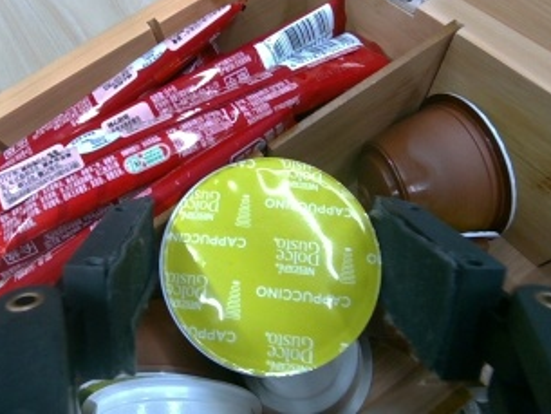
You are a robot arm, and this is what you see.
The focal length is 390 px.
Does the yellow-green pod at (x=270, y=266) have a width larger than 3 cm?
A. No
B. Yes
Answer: B
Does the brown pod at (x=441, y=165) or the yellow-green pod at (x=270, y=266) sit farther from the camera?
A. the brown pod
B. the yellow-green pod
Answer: A
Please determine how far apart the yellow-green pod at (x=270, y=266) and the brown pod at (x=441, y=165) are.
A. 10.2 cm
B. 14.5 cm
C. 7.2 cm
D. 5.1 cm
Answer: C
